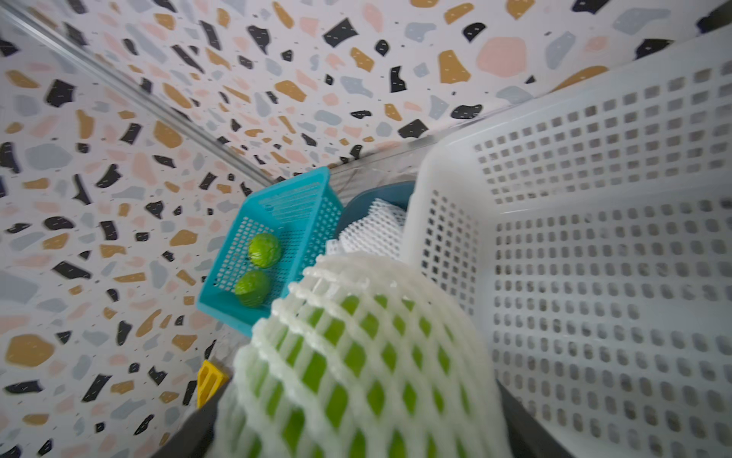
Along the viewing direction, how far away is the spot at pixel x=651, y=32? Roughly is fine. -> About 26 cm from the camera.
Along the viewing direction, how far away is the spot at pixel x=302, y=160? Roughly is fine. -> About 68 cm from the camera.
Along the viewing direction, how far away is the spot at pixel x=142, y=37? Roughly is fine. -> About 48 cm from the camera.
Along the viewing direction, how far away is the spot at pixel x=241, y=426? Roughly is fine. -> About 6 cm from the camera.
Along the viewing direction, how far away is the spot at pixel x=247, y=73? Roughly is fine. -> About 48 cm from the camera.
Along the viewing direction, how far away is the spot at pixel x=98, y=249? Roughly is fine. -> About 58 cm from the camera.
